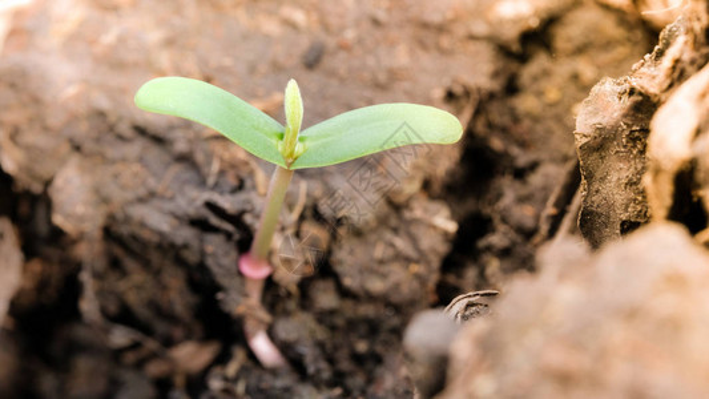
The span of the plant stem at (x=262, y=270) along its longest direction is 3 centimeters.
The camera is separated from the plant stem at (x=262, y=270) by 12 centimeters.
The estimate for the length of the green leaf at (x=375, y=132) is 2 centimeters.
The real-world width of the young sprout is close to 4 centimeters.
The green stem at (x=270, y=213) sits 10 centimeters from the camera.
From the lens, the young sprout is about 9 centimeters away.
